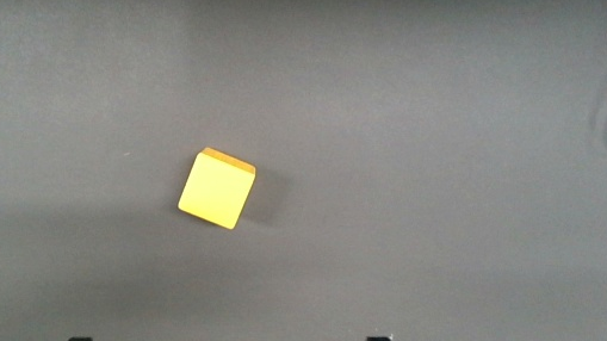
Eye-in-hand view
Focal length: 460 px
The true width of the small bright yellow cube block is 50 millimeters.
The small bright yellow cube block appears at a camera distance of 380 millimeters.
